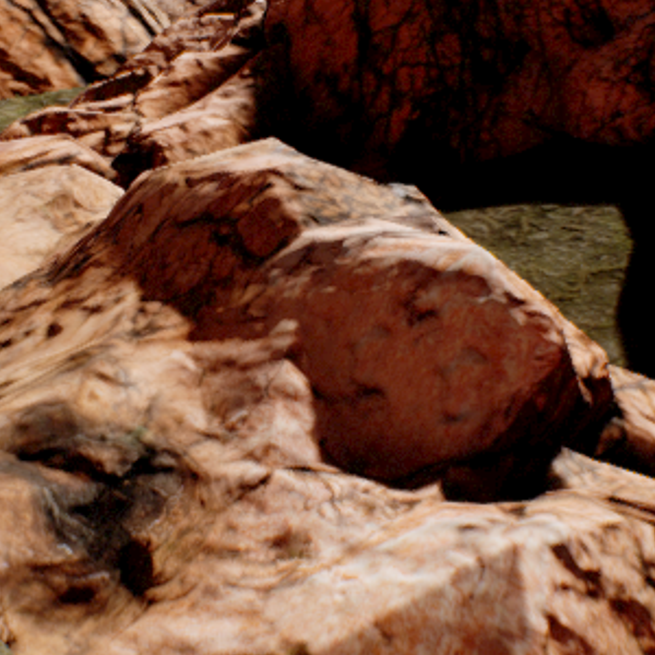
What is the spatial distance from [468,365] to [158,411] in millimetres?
4628

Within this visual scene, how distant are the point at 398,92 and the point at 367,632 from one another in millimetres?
25745

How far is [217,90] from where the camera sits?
31.4 metres

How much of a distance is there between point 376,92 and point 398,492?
24341mm

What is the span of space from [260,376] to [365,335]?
1.73 m

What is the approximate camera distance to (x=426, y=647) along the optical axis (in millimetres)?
7681

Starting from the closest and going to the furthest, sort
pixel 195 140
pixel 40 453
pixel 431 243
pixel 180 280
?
pixel 40 453 < pixel 431 243 < pixel 180 280 < pixel 195 140

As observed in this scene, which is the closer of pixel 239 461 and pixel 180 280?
pixel 239 461

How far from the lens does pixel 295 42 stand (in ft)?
107

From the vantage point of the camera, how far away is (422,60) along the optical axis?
2924cm

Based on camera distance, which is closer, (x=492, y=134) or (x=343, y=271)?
(x=343, y=271)

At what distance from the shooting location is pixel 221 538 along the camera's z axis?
9194 mm

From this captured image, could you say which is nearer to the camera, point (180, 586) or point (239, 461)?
point (180, 586)

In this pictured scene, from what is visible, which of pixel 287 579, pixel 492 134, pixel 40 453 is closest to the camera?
pixel 287 579

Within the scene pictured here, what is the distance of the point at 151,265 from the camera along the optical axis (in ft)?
44.8

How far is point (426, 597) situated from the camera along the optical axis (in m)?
7.87

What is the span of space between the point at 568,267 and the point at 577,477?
1234cm

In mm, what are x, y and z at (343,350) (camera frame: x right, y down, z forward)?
(186, 281, 11025)

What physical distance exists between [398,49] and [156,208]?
1927 centimetres

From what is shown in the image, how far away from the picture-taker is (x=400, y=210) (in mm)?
13945

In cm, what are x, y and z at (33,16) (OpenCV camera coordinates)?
(-2196, -2323, 4716)

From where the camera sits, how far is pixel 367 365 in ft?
35.4

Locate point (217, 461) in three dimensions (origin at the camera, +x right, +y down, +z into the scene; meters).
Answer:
(-1.60, 1.80, 9.99)
